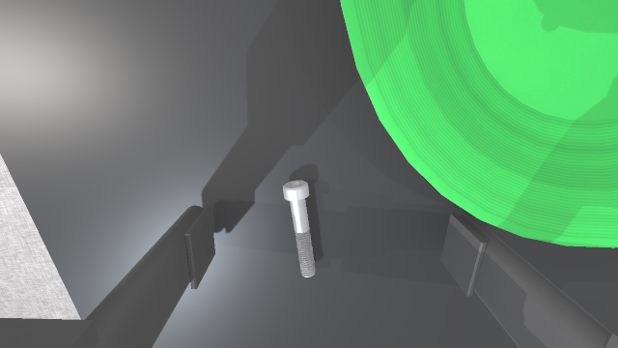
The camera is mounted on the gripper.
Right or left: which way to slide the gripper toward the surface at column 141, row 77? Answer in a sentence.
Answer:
To center on the surface at column 141, row 77, the arm must translate left.
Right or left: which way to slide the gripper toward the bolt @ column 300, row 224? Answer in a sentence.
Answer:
To center on the bolt @ column 300, row 224, the arm must translate left.
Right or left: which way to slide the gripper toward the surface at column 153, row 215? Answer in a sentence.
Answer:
To center on the surface at column 153, row 215, the arm must translate left.
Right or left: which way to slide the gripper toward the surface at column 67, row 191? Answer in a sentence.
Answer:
To center on the surface at column 67, row 191, the arm must translate left.
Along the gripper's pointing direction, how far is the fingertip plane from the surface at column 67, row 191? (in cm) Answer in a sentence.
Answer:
Moving straight along its axis, the tool tip reaches the level of the surface at column 67, row 191 after 0.8 cm.
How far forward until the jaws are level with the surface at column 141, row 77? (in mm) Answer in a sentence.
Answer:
The forward offset of the surface at column 141, row 77 from the gripper's fingertips along the approach axis is 8 mm.
